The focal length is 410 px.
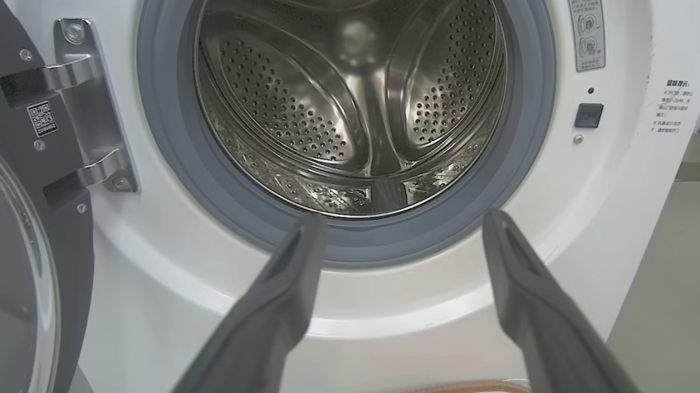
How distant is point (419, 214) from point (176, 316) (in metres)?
0.253

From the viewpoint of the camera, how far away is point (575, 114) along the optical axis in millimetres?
319

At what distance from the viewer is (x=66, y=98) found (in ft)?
0.982

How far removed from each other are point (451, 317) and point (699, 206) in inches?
42.10

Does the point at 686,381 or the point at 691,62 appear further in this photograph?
the point at 686,381

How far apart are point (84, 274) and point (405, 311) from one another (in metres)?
0.284

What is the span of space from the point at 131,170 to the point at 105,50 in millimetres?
96

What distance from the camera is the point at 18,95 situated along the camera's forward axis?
263 millimetres

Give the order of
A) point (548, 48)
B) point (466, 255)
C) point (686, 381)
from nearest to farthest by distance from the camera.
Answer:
point (548, 48) → point (466, 255) → point (686, 381)

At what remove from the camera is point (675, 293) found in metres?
0.748

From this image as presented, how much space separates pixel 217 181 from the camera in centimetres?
37.0

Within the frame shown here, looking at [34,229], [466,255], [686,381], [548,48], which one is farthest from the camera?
[686,381]

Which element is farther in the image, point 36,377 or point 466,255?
point 466,255

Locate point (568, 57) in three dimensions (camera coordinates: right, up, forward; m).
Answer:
(0.173, 0.109, 0.294)

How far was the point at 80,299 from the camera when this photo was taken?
1.077ft

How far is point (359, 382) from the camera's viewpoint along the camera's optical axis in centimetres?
46.9

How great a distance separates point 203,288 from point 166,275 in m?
0.035

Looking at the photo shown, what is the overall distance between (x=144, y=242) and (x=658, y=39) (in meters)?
0.461

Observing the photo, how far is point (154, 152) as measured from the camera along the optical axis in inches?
13.62

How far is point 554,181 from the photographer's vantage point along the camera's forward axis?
0.354m

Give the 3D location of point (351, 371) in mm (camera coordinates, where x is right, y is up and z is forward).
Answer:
(4, -189, 459)

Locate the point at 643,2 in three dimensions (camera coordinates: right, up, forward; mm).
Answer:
(214, 141, 257)
